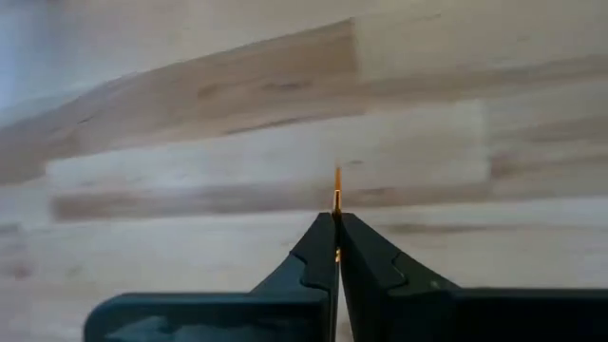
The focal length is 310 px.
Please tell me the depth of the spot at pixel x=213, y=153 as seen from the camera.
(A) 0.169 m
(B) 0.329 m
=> (A)
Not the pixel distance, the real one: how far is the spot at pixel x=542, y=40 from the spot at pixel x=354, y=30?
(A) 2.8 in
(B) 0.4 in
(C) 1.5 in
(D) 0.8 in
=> (A)
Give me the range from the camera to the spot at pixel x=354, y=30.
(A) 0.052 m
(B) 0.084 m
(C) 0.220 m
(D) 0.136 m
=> (D)
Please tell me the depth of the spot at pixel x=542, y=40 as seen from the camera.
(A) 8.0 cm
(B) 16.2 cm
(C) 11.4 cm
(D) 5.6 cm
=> (C)
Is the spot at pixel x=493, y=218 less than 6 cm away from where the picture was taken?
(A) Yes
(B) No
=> (B)
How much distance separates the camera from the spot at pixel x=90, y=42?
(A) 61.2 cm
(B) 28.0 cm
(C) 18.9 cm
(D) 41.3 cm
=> (C)
